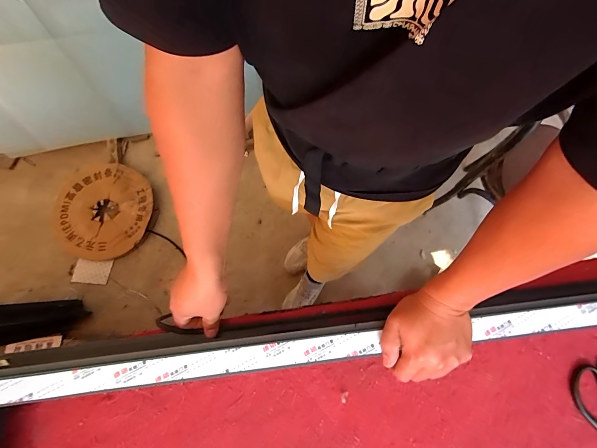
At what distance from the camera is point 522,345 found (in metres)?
0.520

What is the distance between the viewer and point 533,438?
47.8 cm

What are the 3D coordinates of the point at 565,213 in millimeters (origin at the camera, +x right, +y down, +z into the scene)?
(221, -9, 259)

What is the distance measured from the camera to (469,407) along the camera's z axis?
0.491 meters

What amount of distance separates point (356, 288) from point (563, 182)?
112.9 centimetres

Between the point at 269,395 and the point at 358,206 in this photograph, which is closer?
the point at 269,395

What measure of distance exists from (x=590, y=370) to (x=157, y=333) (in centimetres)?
71.1

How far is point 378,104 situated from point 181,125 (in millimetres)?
206

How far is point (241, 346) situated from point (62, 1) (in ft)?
4.916

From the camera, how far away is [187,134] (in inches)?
13.36

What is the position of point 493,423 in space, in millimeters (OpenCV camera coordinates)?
(302, 309, 485)

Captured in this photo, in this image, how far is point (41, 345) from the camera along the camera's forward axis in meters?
1.331

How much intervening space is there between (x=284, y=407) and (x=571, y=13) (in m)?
0.532

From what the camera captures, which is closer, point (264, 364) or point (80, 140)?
point (264, 364)

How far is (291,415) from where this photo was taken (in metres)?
0.481

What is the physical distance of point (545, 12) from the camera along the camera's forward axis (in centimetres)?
15.9

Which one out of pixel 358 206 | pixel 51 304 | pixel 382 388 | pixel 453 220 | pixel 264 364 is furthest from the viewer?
pixel 453 220

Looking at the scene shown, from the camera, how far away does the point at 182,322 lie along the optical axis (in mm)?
490

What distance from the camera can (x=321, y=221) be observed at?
2.510ft

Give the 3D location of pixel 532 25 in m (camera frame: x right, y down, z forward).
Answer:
(0.124, -0.105, 0.166)

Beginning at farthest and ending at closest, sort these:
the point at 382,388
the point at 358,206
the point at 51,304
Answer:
1. the point at 51,304
2. the point at 358,206
3. the point at 382,388

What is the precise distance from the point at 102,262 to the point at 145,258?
0.208m

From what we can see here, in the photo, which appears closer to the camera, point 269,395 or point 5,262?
point 269,395
